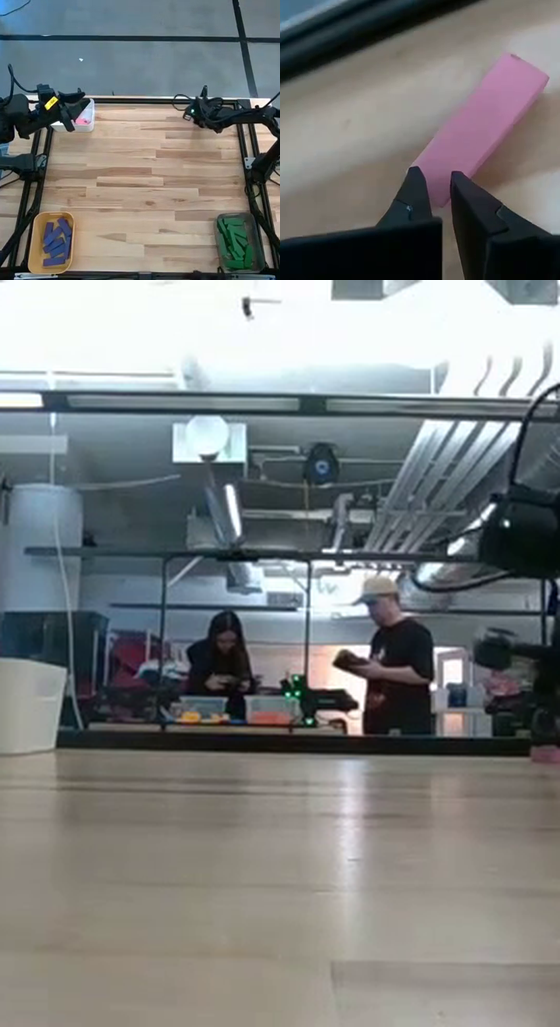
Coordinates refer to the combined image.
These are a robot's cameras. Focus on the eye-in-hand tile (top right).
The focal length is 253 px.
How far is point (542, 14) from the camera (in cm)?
11.7
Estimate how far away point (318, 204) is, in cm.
12.4
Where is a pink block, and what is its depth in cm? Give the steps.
Pixel: (481, 128)
Endpoints: (458, 113), (497, 146)
Apparent span = √((497 − 458)² + (146 − 113)²) = 51 px
Real span ≈ 2.2 cm
Depth = focal length × real span / apparent span = 253 × 2.2 / 51 = 10.9 cm
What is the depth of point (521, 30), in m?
0.118
